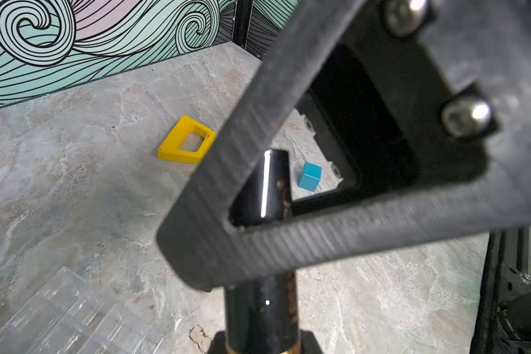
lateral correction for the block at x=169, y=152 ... left
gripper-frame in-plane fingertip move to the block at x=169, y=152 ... left: 14.6 cm, down: 5.8 cm
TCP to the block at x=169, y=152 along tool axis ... 34.2 cm
